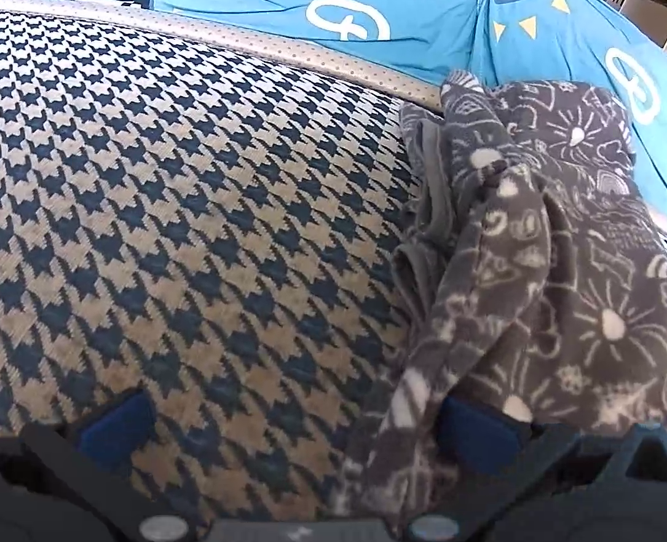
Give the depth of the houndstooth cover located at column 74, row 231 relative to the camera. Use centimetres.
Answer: 18.6
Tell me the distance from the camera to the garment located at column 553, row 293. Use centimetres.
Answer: 18.2
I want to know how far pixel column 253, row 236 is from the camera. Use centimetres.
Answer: 21.6
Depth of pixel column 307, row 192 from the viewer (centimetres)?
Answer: 25.0
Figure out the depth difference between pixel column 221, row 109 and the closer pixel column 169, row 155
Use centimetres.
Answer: 4.3
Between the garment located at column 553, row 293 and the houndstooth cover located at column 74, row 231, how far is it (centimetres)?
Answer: 21.5
